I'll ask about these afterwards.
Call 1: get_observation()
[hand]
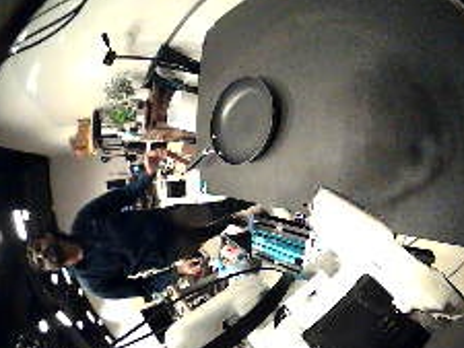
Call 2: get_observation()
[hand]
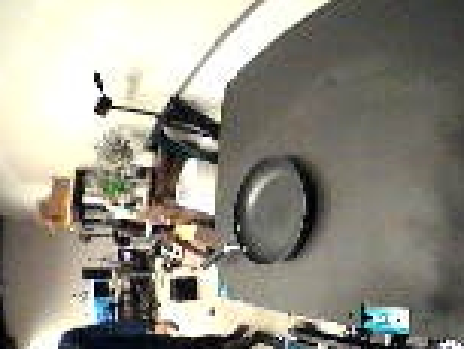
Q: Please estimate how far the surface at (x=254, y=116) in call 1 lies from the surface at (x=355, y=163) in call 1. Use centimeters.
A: 30.6 cm
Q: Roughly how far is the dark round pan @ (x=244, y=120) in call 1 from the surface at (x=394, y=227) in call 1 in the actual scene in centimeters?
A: 48.7 cm
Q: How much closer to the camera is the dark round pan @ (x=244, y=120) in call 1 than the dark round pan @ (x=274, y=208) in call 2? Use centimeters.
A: 8.9 cm
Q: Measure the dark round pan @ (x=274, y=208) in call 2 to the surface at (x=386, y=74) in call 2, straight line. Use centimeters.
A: 40.6 cm
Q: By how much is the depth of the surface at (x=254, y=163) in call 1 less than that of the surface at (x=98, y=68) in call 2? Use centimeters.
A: 53.2 cm
